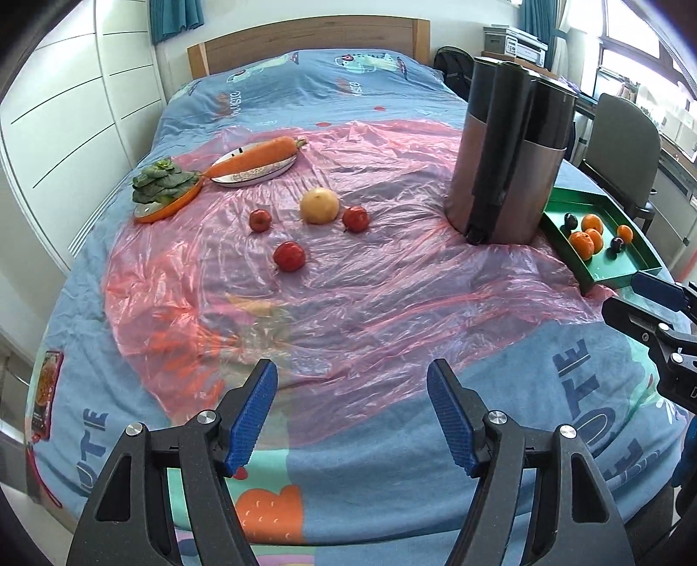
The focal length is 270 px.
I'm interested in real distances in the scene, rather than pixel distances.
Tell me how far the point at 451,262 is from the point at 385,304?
9.5cm

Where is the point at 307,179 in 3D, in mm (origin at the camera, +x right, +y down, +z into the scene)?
(-71, -192, 414)

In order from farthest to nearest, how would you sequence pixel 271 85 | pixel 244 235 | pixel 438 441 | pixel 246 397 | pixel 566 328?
pixel 271 85 → pixel 244 235 → pixel 566 328 → pixel 438 441 → pixel 246 397

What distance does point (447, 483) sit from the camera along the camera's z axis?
0.160 meters

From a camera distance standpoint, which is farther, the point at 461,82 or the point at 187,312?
the point at 461,82

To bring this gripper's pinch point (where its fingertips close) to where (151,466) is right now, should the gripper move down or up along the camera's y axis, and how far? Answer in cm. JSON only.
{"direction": "down", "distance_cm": 1.8}

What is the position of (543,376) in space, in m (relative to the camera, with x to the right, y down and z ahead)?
(0.188, 0.080, 0.202)

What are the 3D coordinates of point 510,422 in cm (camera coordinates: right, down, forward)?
(5.1, 4.1, 6.7)

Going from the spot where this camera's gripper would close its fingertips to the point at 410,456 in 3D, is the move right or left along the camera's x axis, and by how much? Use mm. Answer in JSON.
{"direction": "right", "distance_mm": 46}

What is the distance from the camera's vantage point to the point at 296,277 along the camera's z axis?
291 millimetres

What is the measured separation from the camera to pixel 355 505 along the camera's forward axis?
0.157m

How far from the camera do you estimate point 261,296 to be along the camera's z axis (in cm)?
27.9

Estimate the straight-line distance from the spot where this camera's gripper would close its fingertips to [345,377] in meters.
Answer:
0.095

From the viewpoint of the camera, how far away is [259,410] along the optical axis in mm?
91

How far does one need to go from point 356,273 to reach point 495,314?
0.155 meters

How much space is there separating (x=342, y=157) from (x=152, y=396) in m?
0.481

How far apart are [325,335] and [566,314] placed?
0.888ft

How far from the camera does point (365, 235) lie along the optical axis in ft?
1.073

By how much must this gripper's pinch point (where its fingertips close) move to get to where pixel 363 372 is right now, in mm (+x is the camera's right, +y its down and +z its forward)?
(12, 31, 89)

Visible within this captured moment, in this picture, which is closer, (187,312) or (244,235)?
(187,312)

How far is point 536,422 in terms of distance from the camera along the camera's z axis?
0.585 ft

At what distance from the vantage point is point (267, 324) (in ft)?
0.847

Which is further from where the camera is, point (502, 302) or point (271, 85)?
point (271, 85)

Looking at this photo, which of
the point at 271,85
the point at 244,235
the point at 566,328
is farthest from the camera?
the point at 271,85

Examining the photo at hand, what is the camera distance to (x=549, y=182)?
23.7cm

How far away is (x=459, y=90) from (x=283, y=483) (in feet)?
6.563

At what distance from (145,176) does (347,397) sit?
0.533m
